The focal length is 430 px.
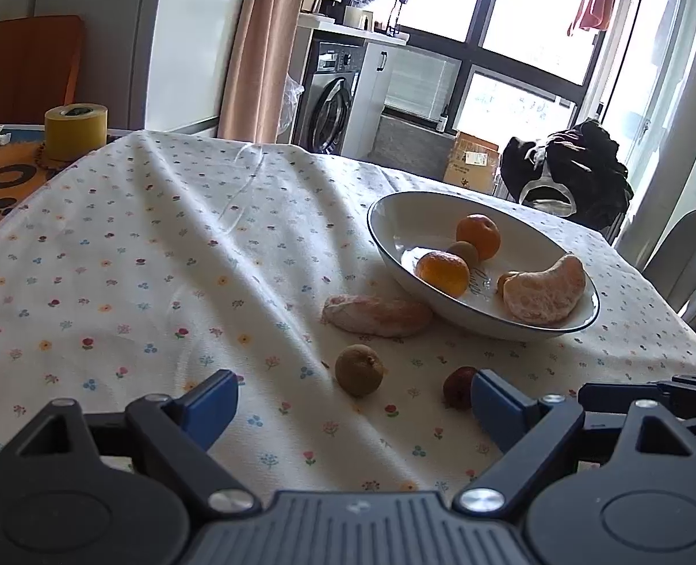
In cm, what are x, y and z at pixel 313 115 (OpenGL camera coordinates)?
(-15.1, 71.5, -173.6)

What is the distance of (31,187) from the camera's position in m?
0.332

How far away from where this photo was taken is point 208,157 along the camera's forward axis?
18.36 inches

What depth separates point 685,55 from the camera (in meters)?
1.019

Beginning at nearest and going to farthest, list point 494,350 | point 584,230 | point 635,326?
point 494,350 < point 635,326 < point 584,230

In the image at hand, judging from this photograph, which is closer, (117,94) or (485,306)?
(485,306)

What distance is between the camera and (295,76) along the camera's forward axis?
59.86 inches

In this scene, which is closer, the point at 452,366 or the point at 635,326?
the point at 452,366

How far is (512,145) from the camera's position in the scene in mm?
1214

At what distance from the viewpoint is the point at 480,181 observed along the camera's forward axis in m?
2.425

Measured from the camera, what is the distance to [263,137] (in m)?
1.310

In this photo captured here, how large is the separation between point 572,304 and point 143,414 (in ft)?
1.055

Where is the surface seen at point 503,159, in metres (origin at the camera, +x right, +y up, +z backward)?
(0.486, 0.384, -1.238)

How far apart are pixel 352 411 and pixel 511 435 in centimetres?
11.9

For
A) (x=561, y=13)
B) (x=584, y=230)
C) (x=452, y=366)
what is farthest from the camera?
(x=561, y=13)

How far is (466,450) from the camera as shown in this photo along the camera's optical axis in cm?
21.1

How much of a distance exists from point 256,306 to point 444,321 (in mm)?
135

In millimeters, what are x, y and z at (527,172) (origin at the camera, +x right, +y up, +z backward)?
(554, 340, -1207)

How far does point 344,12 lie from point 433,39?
40.40 inches

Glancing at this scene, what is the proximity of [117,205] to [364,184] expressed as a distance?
282mm

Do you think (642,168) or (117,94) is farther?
(642,168)

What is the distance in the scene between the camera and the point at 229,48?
1053mm

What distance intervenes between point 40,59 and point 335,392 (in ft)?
3.523
